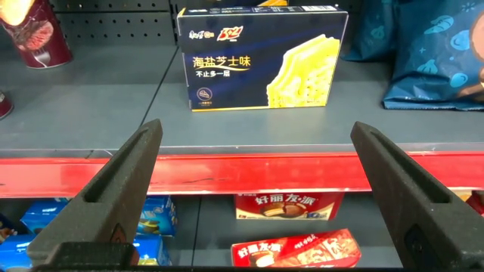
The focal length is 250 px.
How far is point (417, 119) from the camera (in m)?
0.27
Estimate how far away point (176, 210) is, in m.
0.63
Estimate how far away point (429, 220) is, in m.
0.07
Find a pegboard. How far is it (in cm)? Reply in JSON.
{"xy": [115, 29], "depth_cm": 43.7}
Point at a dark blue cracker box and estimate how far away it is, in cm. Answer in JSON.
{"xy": [261, 50], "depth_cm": 24.4}
